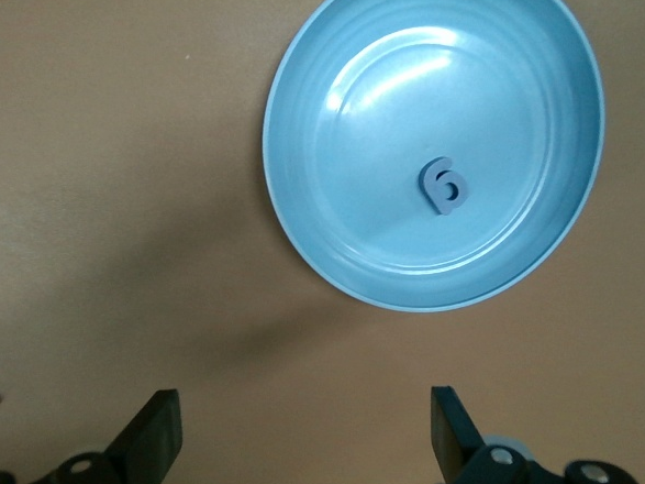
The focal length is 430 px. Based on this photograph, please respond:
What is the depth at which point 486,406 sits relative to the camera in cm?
32.0

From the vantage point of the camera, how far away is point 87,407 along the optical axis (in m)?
0.289

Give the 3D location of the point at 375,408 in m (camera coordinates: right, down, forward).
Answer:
(0.039, 0.122, 0.311)

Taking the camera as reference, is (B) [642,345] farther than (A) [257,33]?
Yes

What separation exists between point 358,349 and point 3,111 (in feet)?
0.832

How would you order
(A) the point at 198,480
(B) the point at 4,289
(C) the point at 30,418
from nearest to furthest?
1. (B) the point at 4,289
2. (C) the point at 30,418
3. (A) the point at 198,480

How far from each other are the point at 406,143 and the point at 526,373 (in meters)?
0.199

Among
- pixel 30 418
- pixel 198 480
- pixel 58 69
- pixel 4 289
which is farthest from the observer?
pixel 198 480

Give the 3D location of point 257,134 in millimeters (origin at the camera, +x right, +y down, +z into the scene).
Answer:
(-38, -63, 249)

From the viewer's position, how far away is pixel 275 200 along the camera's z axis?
23.6cm

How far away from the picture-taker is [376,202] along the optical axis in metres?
0.262

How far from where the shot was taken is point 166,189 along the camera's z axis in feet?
0.831

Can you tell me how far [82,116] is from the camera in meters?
0.238

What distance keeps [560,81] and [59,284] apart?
0.324 meters

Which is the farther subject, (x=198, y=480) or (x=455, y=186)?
(x=198, y=480)

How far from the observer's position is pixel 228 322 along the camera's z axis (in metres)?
0.281

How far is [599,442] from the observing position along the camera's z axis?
342mm

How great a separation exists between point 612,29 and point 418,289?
197mm

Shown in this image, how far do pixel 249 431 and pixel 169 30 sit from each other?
26.4 centimetres

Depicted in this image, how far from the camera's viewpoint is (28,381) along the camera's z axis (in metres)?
0.279

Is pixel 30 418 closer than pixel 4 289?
No

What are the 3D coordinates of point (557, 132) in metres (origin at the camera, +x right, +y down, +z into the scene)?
(0.143, -0.067, 0.252)

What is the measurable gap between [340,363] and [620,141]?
23.8 centimetres
